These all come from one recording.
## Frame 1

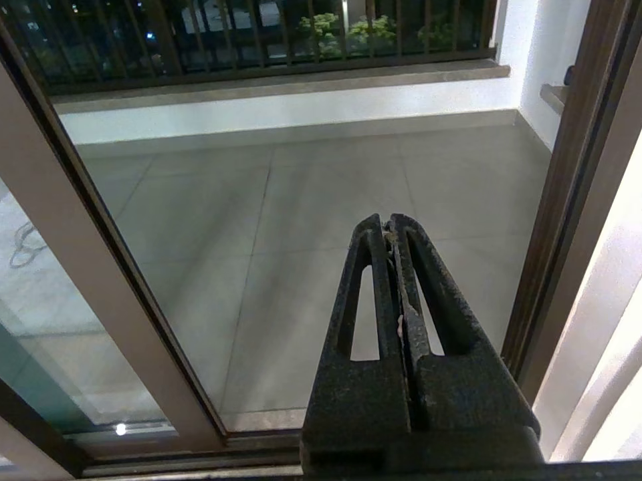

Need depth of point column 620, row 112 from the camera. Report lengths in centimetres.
35.6 cm
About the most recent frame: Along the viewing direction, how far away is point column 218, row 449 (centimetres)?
101.2 cm
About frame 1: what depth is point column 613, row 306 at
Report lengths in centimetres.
42.1 cm
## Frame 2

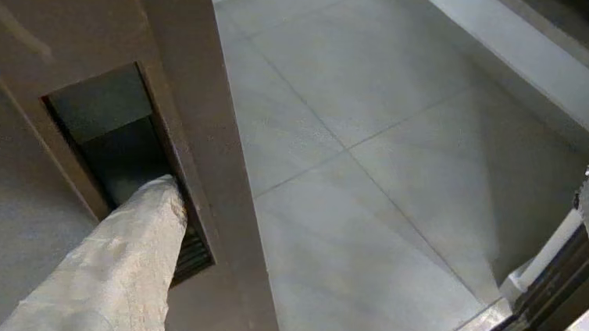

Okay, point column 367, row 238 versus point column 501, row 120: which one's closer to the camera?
point column 367, row 238
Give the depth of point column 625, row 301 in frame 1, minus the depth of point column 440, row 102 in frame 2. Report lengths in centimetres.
-128.2 cm
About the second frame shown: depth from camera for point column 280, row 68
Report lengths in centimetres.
176.9 cm
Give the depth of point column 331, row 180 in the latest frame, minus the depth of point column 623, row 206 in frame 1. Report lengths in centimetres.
112.6 cm
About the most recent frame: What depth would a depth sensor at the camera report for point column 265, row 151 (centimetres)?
156.9 cm
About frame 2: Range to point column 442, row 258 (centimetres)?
135.2 cm
